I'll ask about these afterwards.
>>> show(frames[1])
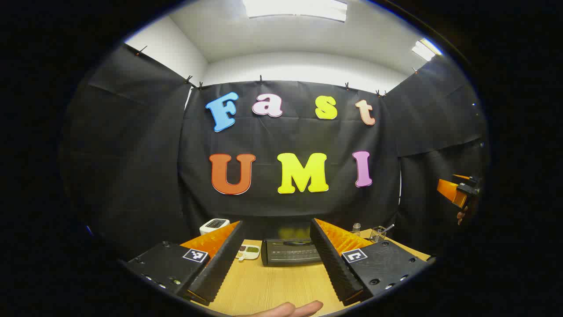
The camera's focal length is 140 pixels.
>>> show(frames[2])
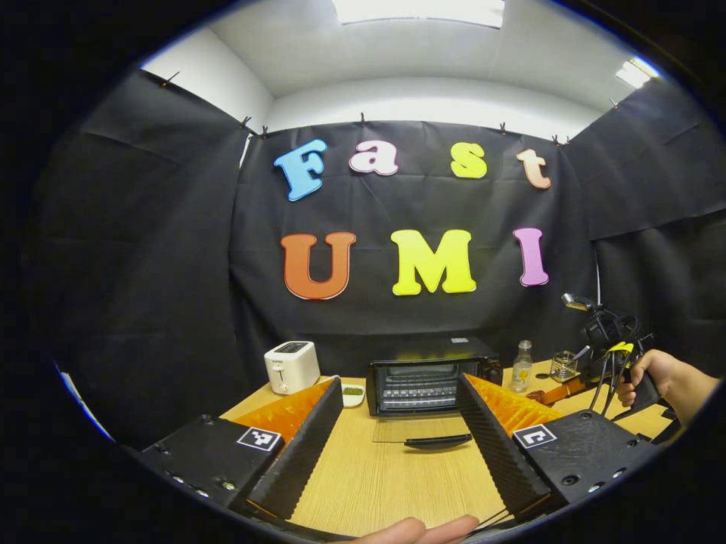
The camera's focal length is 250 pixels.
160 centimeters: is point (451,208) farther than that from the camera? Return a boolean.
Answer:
False
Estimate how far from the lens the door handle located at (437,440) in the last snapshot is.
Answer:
Around 35.0 centimeters
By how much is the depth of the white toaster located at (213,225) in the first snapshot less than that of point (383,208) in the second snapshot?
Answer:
35.4 centimeters
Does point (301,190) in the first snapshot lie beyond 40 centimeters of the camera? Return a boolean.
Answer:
True
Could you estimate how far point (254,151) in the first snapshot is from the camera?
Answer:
Around 89.8 centimeters
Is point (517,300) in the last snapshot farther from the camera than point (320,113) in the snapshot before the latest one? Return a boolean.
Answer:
False
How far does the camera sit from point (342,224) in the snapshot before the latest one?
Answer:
Around 80.2 centimeters
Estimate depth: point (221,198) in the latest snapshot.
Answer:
Around 85.2 centimeters
